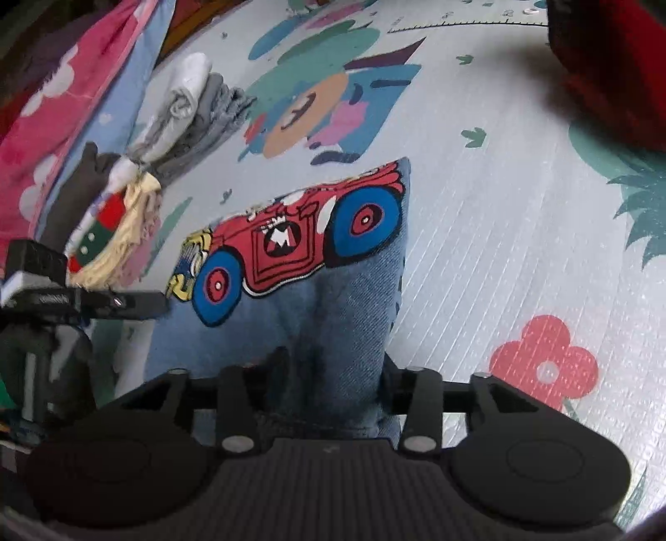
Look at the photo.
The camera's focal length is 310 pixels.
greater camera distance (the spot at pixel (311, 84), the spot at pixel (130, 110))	The spot at pixel (130, 110).
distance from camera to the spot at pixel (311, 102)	35 cm.
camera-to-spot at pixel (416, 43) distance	30 cm.
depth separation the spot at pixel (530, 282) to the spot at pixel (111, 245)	35 cm.
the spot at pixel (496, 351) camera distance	13 cm.
